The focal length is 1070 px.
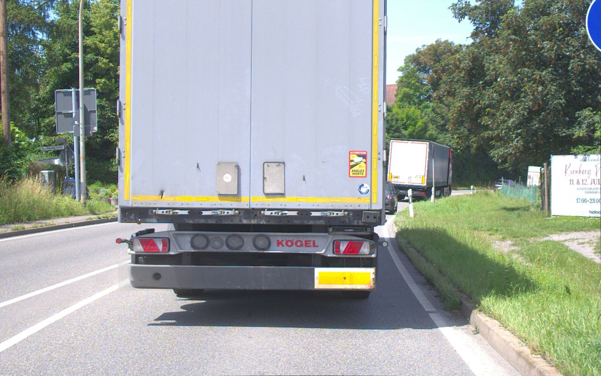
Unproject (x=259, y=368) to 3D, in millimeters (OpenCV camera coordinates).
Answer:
(-304, 1419, 8322)

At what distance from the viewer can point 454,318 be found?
37.3 ft

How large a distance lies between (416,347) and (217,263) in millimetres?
2445

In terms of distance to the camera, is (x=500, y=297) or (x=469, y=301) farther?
(x=469, y=301)

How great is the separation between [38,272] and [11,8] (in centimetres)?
2460

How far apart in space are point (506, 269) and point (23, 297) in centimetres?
613

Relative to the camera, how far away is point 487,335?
10.1 meters

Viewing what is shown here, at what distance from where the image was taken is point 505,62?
36818 mm

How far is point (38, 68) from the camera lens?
3852 centimetres

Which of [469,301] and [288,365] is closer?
[288,365]

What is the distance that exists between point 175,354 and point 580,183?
2406 centimetres

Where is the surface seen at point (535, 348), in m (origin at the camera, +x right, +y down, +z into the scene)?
(1.87, 1.29, 8.47)

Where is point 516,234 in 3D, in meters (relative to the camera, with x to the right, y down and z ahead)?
(5.49, 1.27, 27.07)

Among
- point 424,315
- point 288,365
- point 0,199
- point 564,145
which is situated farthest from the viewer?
point 564,145

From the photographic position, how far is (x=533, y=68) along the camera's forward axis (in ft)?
113

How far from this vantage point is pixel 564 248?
21936mm

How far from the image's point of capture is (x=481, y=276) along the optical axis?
13.5 meters

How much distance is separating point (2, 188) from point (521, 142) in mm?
17202

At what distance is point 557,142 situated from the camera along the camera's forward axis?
35366 millimetres

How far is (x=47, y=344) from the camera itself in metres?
9.51

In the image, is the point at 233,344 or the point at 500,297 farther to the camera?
the point at 500,297

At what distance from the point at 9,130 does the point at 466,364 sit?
26.1 metres

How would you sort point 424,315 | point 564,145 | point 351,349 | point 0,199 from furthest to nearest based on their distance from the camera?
1. point 564,145
2. point 0,199
3. point 424,315
4. point 351,349
